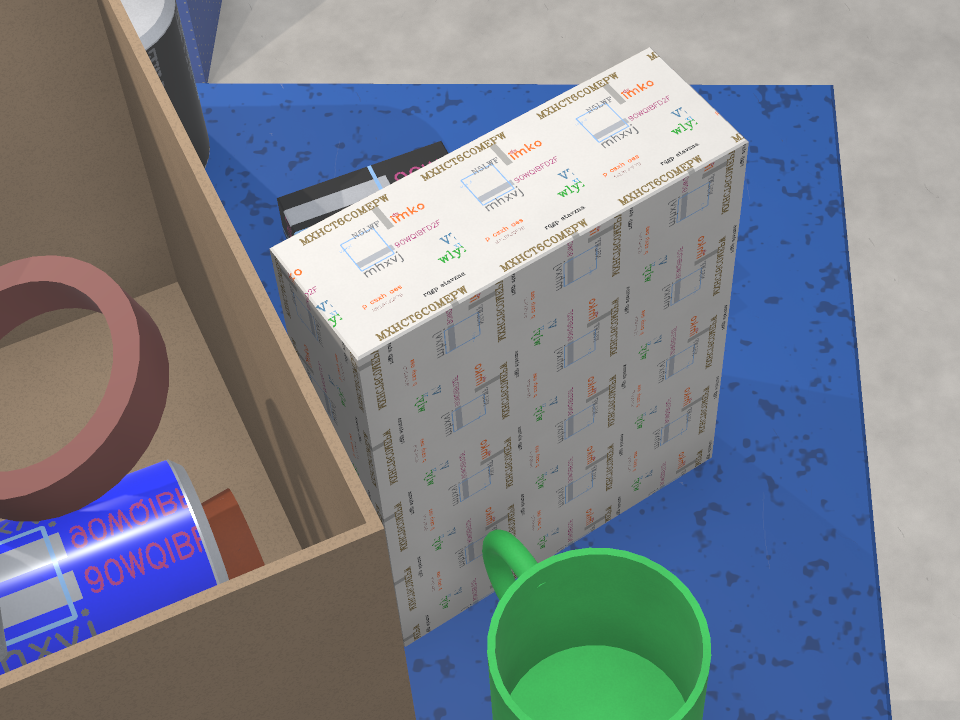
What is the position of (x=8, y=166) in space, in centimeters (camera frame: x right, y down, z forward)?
(-20.4, -8.4, 79.3)

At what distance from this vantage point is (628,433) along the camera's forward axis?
2.507 ft

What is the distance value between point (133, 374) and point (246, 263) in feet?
0.215

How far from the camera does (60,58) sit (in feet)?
2.495

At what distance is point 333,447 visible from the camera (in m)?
0.581

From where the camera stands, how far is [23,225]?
2.704 feet

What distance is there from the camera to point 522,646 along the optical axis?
2.448 ft

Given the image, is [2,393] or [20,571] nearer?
[20,571]

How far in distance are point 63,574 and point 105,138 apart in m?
0.229

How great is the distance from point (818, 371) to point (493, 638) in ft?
0.805

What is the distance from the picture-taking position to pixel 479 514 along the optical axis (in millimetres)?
737

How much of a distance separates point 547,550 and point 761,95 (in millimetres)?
297

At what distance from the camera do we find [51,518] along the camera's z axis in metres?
0.670

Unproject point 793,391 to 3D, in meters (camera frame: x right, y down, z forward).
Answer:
(0.145, 0.015, 0.850)

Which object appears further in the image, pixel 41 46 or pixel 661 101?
pixel 41 46

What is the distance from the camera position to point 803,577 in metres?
0.794

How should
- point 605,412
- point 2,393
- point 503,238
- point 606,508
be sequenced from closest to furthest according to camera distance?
point 503,238, point 605,412, point 606,508, point 2,393
